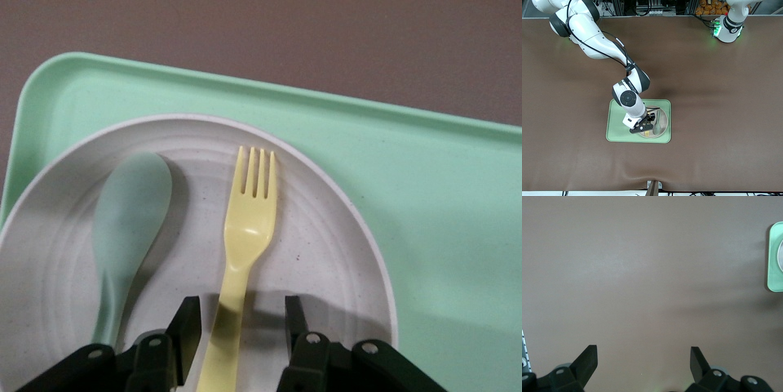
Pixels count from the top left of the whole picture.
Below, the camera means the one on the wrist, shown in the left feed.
* **the fork at (243, 246) z distance from camera:** 15 cm.
* **the spot at pixel (182, 158) distance from lens:** 16 cm.
* **camera range to the spot at pixel (144, 137):** 15 cm.
* **camera-to-spot at pixel (96, 346) distance:** 11 cm.
* **the fork at (243, 246) to the spot at pixel (96, 346) dist:** 7 cm.
